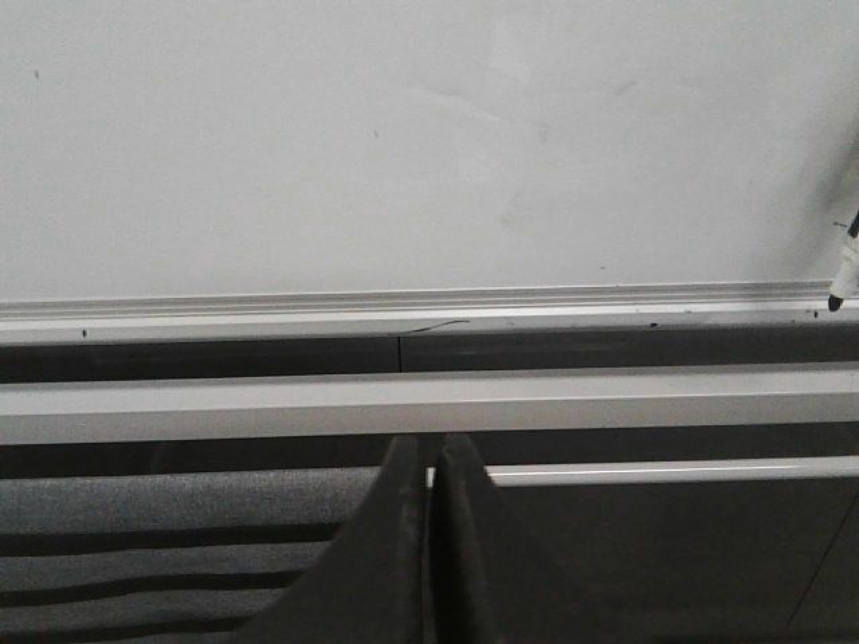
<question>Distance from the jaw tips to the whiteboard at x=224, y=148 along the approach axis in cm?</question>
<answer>About 12.7 cm.</answer>
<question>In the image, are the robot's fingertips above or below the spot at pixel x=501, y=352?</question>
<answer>In the image, the robot's fingertips are below the spot at pixel x=501, y=352.</answer>
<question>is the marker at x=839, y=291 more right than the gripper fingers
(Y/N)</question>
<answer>Y</answer>
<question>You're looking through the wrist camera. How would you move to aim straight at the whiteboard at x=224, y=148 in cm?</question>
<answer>Move 6.6 cm to the left and 4.0 cm up.</answer>
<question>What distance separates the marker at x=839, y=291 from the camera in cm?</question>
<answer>Close to 23.9 cm.</answer>
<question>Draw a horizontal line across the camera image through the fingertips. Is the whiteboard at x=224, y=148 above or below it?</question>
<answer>The whiteboard at x=224, y=148 appears above the fingertips in the camera image.</answer>
